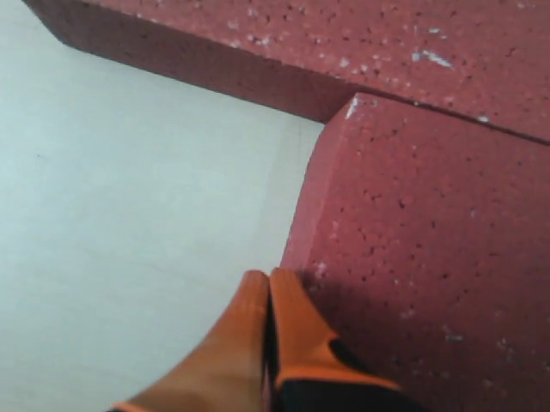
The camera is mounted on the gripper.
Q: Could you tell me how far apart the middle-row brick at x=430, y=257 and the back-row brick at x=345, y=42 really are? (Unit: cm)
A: Around 6.8 centimeters
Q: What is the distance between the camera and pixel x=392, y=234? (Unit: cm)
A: Around 12.4 centimeters
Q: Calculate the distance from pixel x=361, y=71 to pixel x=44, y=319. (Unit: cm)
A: Around 14.2 centimeters
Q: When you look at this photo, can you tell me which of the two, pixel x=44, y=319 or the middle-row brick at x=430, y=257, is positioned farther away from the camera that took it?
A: Pixel x=44, y=319
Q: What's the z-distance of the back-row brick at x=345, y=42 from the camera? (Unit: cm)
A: Around 12.7 centimeters
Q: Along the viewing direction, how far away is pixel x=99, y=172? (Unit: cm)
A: Around 16.4 centimeters
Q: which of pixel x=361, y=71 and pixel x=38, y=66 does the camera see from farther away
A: Pixel x=38, y=66
